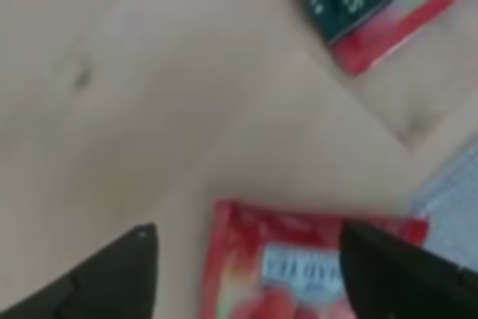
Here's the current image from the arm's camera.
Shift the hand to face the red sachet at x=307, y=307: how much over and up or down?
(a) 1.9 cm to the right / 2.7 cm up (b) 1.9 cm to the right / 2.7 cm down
(b) 1.9 cm to the right / 2.7 cm down
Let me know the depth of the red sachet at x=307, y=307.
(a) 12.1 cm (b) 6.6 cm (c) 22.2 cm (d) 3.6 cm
(a) 12.1 cm
